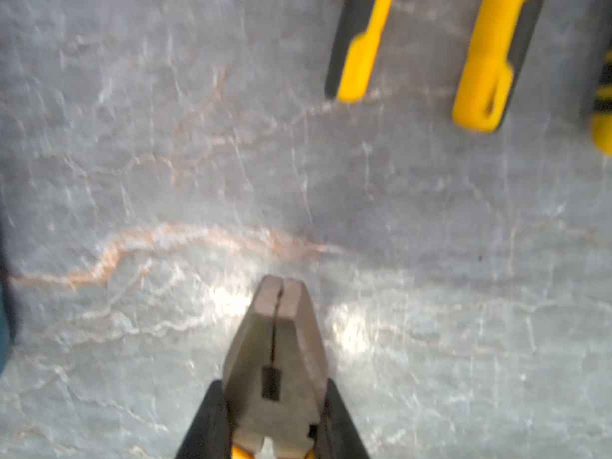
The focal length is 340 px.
Query: what is distance of the spot at pixel [585, 241] to the camera
In mm, please. No need to be exact. Answer in JSON.
Result: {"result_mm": 126}
Query: How far back from the lens is the spot at pixel [478, 162], in mm? No need to be exact. Answer in JSON.
Result: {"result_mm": 119}
Query: What is the true 3D distance from the spot at pixel [442, 365] to the spot at pixel [478, 162], in mm? No need to be exact. Answer in JSON.
Result: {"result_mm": 75}
Query: Which one is closer up, the spot at pixel [384, 69] or the spot at pixel [301, 386]? Answer in JSON.
Result: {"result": "spot at pixel [301, 386]"}
Query: The spot at pixel [442, 365] or the spot at pixel [275, 127]: which one is farther away from the camera? Answer in JSON.
Result: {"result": "spot at pixel [442, 365]"}
Query: Could you tell me how far apart the spot at pixel [275, 127] and the spot at pixel [585, 241] really are, in mm? No need to be exact. Answer in JSON.
Result: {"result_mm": 111}
Query: Camera distance of the spot at pixel [479, 61], in mm? No need to be exact. Answer in JSON.
Result: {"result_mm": 100}
